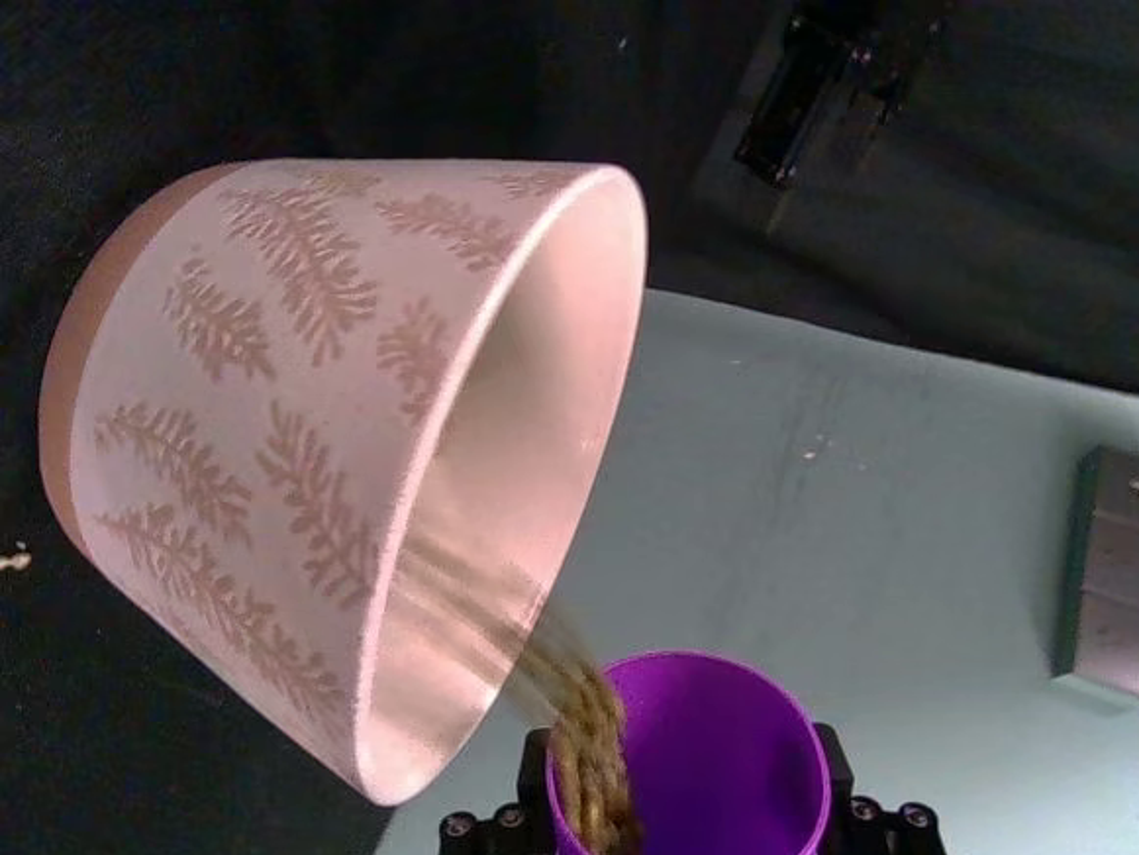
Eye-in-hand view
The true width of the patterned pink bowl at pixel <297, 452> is 13.4 cm.
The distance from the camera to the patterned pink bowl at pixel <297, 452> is 10.8 cm.
